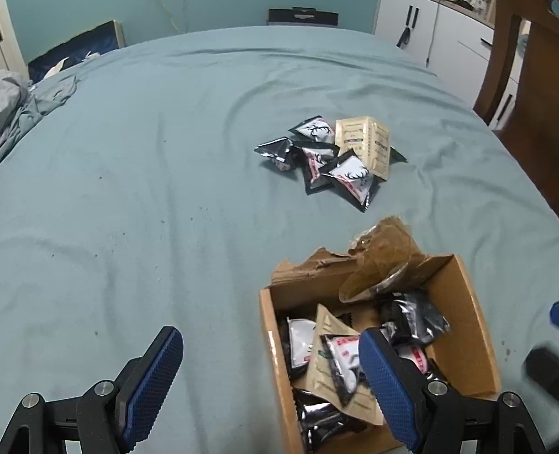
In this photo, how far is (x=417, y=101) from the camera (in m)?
0.51

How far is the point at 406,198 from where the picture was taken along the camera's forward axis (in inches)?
13.34

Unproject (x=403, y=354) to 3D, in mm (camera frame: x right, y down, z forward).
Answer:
(101, 100, 194)

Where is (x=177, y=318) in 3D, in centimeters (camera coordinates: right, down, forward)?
(-9.2, 8.1, 23.3)

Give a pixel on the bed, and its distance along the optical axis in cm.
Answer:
(138, 171), 34.0 cm

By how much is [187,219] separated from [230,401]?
193 mm

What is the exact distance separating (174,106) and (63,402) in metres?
0.48

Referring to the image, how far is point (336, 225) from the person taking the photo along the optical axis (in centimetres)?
30.7

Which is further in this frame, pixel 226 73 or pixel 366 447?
pixel 226 73

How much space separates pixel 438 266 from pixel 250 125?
1.050 ft

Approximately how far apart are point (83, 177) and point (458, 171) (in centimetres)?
57.0

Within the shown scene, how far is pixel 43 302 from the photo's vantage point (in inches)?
8.78

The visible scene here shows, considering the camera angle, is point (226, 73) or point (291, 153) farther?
point (226, 73)

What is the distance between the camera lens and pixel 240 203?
1.034ft

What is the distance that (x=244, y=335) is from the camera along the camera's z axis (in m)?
0.23

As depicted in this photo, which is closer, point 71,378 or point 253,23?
point 71,378

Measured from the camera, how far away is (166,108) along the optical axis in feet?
1.43

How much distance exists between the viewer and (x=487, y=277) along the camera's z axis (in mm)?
277
